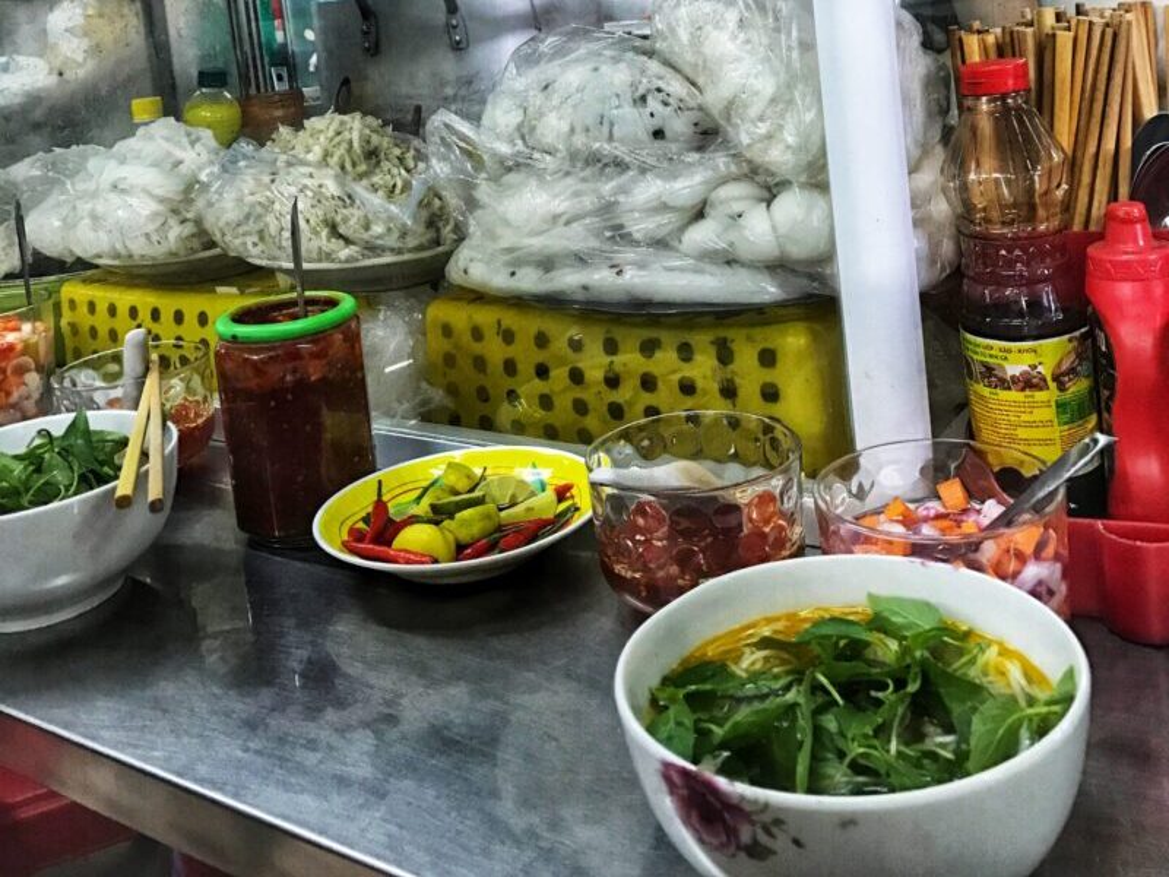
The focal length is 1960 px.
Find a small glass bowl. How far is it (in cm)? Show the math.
Location: (918, 484)
Endpoints: (819, 478), (1067, 543)
Span in pixels = sqrt((1067 - 819)**2 + (543 - 478)**2) = 256 px
Actual span ~ 12.4 cm
Distance from the camera = focal length * actual span / span in pixels = 1960 * 12.4 / 256 = 94.9 cm
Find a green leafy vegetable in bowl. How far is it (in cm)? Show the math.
Location: (855, 700)
Endpoints: (650, 706), (1071, 695)
Span in pixels = sqrt((1071 - 650)**2 + (706 - 695)**2) = 421 px
Actual span ~ 17.2 cm
Distance from the camera = focal length * actual span / span in pixels = 1960 * 17.2 / 421 = 80.1 cm
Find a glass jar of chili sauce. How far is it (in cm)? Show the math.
Location: (291, 409)
Endpoints: (285, 547), (294, 295)
Span in pixels = sqrt((294 - 285)**2 + (547 - 295)**2) = 252 px
Actual span ~ 14.0 cm
Distance from the camera = focal length * actual span / span in pixels = 1960 * 14.0 / 252 = 108.9 cm
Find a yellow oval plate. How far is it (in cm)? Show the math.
Location: (424, 475)
Endpoints: (313, 531), (588, 484)
Span in pixels = sqrt((588 - 313)**2 + (531 - 484)**2) = 279 px
Actual span ~ 15.6 cm
Distance from the camera = focal length * actual span / span in pixels = 1960 * 15.6 / 279 = 109.6 cm
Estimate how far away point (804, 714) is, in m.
0.79
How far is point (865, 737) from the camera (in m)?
0.78
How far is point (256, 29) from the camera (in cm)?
137.8
